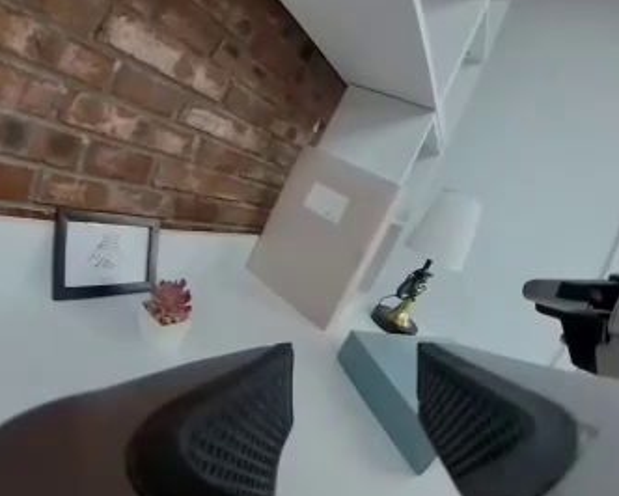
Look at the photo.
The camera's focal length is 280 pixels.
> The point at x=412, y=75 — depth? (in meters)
0.412
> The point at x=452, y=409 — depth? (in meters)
0.077
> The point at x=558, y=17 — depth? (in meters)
0.722
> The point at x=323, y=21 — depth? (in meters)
0.375
